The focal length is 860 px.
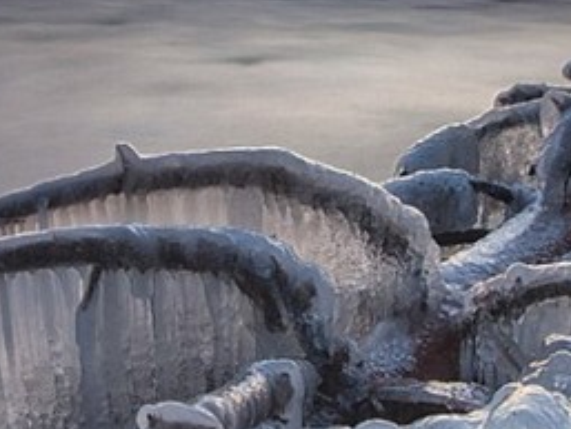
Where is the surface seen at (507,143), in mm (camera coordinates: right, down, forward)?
(1941, -625, 7536)

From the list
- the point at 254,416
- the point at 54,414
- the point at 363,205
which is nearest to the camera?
the point at 254,416

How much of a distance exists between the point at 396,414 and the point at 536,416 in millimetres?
598

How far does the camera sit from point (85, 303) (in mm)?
2707

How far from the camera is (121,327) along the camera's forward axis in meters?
2.80

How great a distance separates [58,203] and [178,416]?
168 centimetres

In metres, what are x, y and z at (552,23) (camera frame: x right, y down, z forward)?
(11.27, -8.11, 36.38)

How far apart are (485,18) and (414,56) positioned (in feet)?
45.3

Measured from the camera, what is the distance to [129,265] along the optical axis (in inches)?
108

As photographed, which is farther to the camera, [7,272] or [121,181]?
[121,181]

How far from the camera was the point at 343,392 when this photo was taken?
2905 millimetres

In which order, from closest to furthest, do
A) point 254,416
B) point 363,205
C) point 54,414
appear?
1. point 254,416
2. point 54,414
3. point 363,205

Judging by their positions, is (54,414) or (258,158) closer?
(54,414)

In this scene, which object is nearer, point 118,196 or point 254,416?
point 254,416

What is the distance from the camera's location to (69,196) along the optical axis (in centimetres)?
336

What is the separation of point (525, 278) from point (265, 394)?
1462mm

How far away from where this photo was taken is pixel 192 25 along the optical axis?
111 feet

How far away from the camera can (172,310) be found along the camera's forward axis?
2.84m

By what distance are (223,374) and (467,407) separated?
823mm

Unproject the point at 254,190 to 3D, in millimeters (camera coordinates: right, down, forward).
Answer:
(-127, -99, 3432)

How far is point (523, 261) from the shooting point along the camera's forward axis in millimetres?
4508

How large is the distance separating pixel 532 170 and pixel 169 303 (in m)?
3.60

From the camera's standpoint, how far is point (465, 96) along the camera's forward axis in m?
20.0
